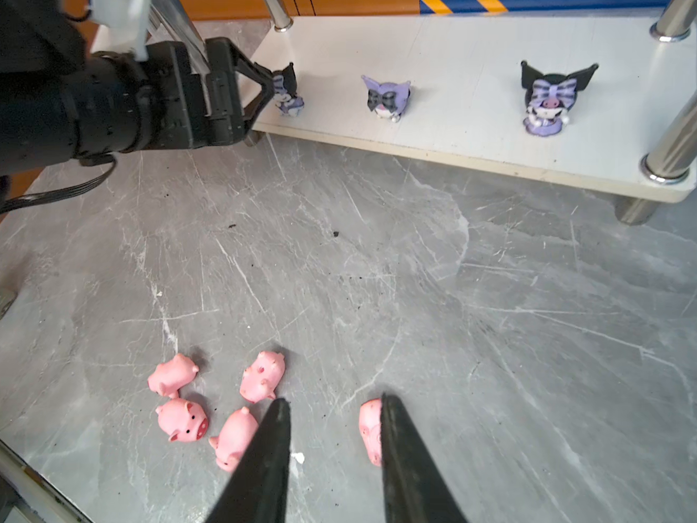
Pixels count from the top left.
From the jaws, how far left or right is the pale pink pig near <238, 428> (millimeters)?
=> 82 millimeters left.
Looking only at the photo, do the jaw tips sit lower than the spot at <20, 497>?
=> No.
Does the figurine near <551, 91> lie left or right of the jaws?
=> Right.
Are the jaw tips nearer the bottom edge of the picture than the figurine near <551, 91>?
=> Yes.
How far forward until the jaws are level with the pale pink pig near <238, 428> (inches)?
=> 5.5 inches.
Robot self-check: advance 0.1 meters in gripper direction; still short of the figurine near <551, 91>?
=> Yes.
